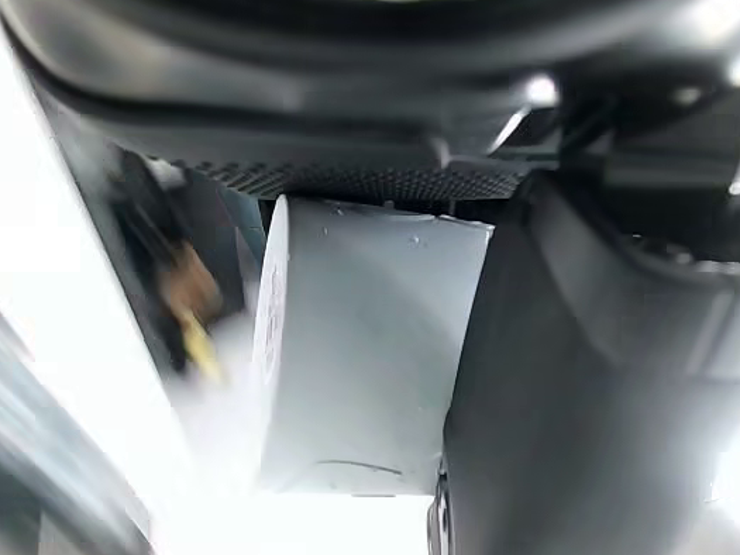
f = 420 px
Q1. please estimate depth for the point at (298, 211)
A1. The depth is 8.7 cm.

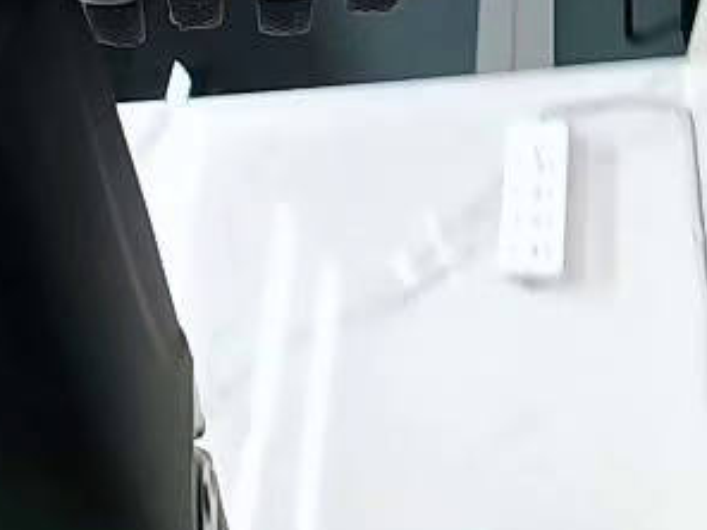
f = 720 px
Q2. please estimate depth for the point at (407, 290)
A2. The depth is 98.7 cm.

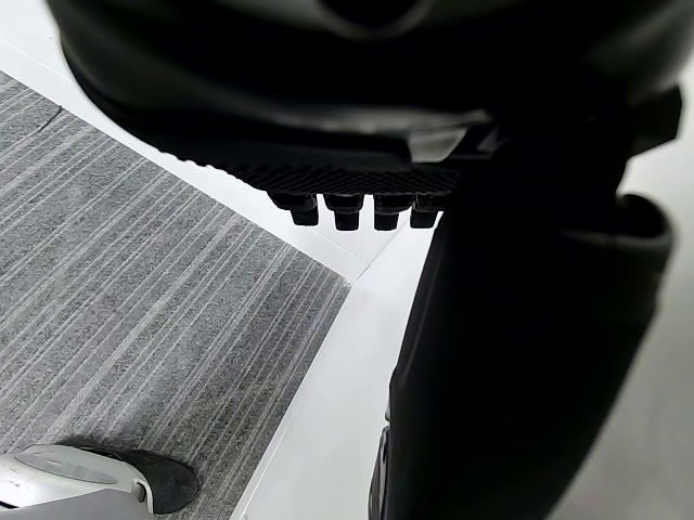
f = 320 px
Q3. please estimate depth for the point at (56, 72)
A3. The depth is 56.1 cm.

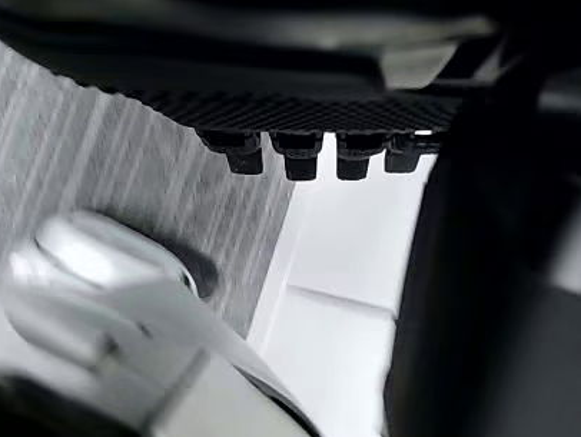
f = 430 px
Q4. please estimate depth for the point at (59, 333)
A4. The depth is 11.1 cm.

